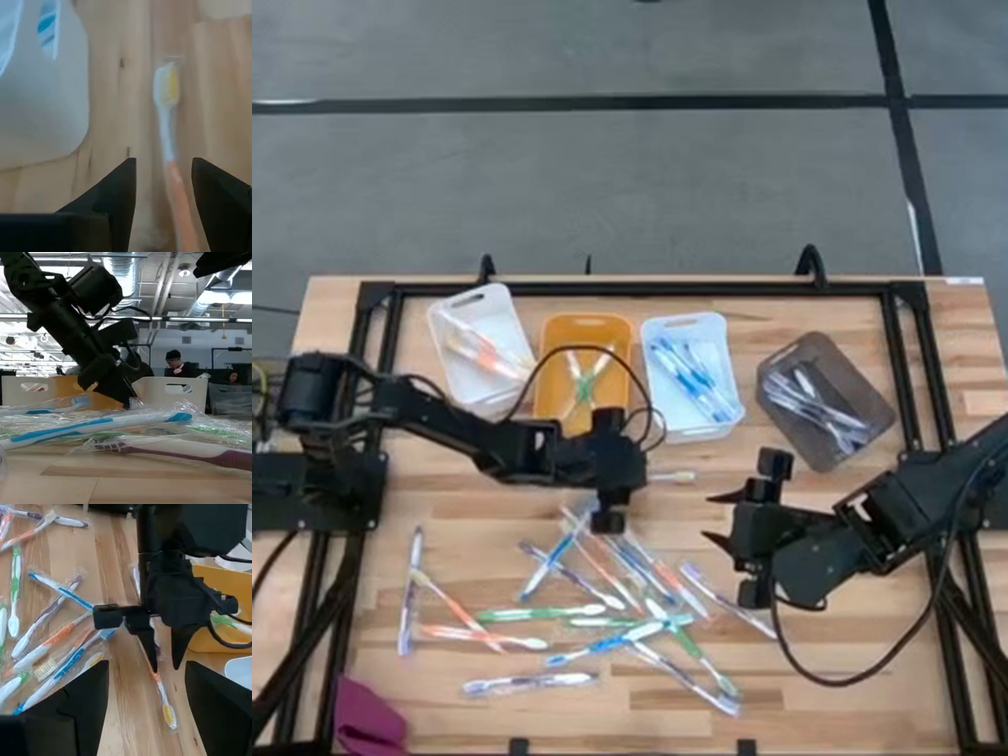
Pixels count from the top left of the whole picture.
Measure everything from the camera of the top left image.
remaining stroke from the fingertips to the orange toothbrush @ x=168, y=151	0.032 m.
